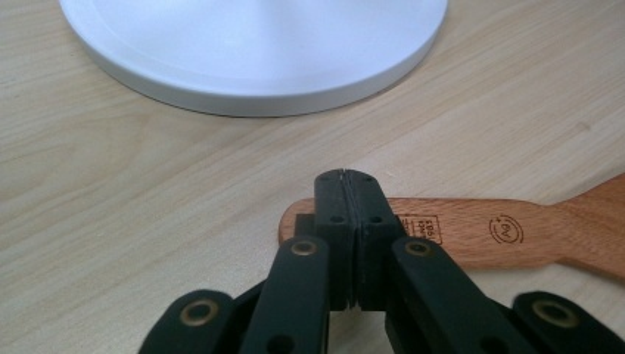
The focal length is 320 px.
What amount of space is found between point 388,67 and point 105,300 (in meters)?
0.138

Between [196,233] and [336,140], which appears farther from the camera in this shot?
[336,140]

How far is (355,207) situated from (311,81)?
0.071m

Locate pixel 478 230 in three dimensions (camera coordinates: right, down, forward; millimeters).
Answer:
(49, 16, 93)

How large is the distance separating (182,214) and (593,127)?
182 millimetres

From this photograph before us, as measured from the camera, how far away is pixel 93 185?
117 millimetres

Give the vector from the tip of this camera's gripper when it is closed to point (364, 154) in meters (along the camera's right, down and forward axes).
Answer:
(0.011, -0.016, 0.018)

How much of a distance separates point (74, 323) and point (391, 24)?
0.174 m

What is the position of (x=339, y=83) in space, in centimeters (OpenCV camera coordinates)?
(1.2, -3.9, 13.4)

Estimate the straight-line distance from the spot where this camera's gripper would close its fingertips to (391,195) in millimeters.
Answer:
22

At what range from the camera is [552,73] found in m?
0.162

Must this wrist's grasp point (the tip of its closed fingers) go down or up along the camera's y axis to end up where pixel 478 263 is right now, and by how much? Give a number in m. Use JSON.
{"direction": "down", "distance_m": 0.018}

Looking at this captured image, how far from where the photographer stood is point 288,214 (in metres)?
0.113

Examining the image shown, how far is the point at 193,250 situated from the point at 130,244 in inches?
0.85

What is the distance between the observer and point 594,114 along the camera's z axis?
0.489 ft

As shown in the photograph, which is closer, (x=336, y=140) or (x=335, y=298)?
(x=335, y=298)

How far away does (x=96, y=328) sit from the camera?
9.4cm

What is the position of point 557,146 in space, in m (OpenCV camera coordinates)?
(0.108, -0.013, 0.138)

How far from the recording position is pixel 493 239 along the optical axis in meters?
0.094

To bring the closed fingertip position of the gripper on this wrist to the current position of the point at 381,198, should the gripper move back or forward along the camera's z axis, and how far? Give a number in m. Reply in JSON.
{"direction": "back", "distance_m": 0.029}

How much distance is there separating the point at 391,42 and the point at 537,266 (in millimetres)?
110

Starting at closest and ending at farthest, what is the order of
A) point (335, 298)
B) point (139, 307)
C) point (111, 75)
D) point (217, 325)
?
point (217, 325)
point (335, 298)
point (139, 307)
point (111, 75)

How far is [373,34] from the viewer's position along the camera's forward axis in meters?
0.152

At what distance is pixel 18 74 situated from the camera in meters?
0.141

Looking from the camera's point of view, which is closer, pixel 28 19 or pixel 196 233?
pixel 196 233

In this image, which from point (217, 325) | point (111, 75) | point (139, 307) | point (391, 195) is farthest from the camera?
point (111, 75)

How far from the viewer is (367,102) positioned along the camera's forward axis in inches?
5.68
